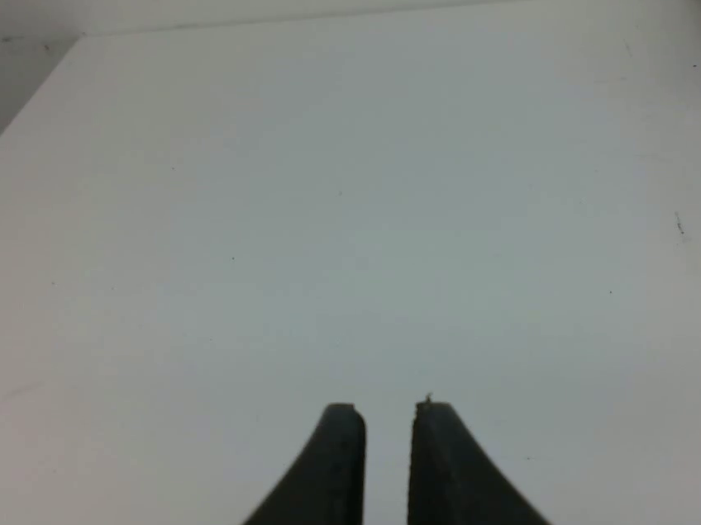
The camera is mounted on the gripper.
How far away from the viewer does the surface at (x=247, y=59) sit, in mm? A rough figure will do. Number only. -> 528
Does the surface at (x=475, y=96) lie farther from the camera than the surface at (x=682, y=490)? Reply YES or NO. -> YES
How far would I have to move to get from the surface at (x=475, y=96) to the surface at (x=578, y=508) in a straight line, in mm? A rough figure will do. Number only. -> 281
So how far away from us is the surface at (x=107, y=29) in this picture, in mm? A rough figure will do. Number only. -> 587
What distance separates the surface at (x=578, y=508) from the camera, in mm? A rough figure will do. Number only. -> 242
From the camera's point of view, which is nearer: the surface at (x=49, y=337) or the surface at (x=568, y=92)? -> surface at (x=49, y=337)
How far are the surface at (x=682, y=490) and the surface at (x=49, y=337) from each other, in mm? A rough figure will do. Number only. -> 263
